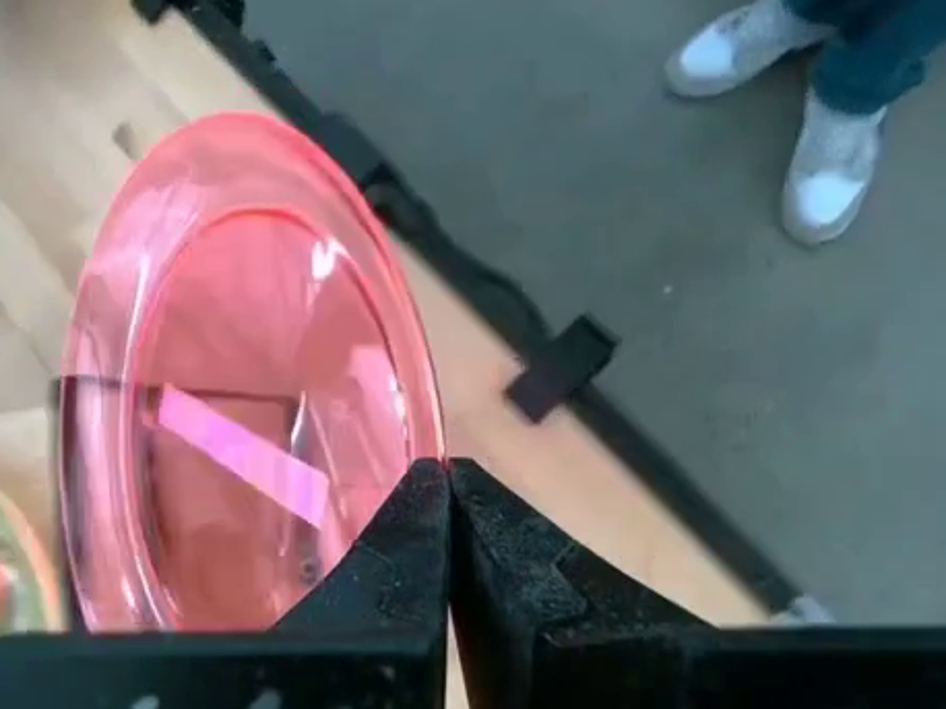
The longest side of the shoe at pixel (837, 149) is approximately 18.0 cm.
